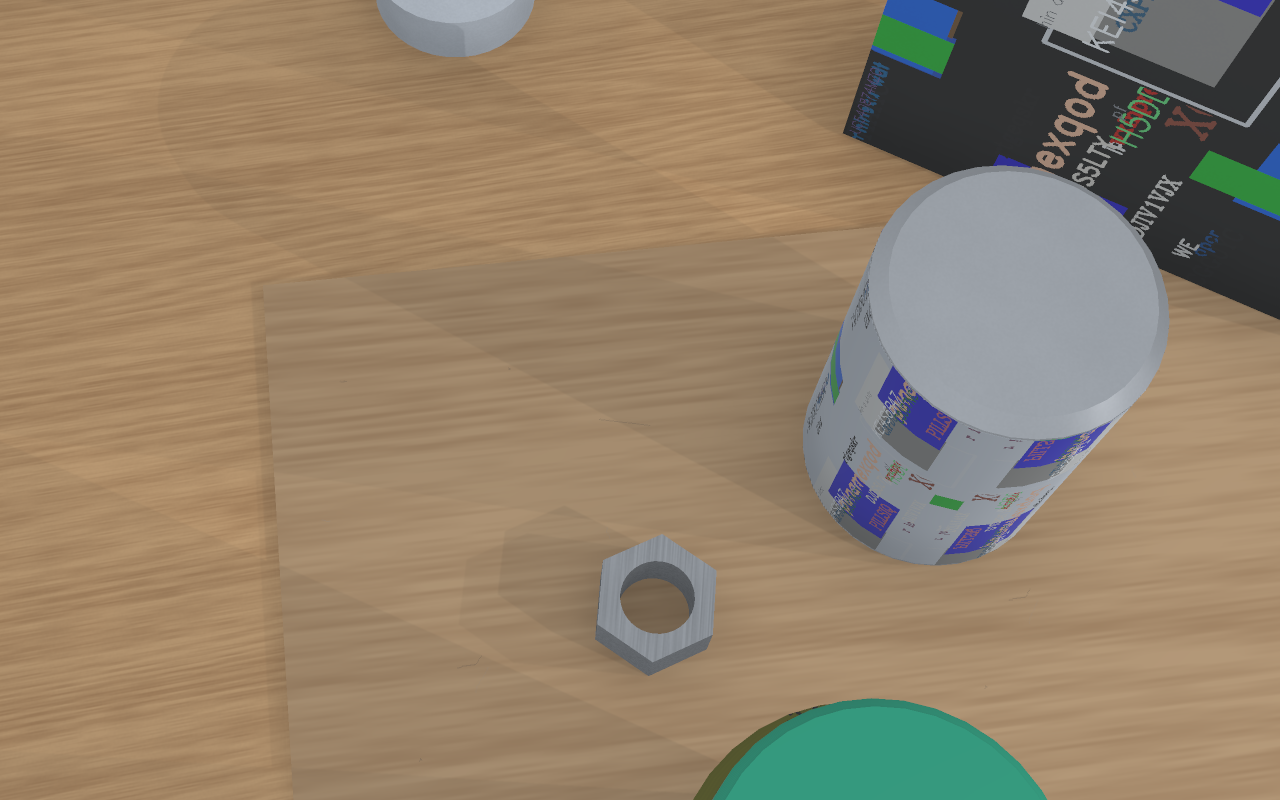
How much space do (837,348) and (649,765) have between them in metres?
0.127

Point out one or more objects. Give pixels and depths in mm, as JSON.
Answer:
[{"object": "can", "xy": [981, 361], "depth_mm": 383}]

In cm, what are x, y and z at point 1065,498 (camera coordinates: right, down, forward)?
(12.8, 3.0, 49.0)

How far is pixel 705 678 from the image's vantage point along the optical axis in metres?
0.461

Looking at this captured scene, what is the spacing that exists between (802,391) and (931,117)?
0.095 m

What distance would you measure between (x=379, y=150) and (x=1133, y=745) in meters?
0.293

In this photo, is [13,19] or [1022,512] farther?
[13,19]

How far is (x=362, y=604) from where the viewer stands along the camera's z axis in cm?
46.3

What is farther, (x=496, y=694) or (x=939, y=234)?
(x=496, y=694)

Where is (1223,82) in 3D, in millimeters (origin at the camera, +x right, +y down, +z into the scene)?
(157, -85, 437)

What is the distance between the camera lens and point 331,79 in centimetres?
53.2

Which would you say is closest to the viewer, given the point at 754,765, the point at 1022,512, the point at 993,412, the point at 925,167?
the point at 754,765

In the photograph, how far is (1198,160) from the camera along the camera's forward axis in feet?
1.536

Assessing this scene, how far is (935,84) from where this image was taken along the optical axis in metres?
0.491

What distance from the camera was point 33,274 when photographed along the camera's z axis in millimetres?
498

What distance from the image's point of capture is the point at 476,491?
478 millimetres

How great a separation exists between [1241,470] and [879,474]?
0.137m

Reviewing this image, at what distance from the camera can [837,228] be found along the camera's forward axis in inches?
20.59
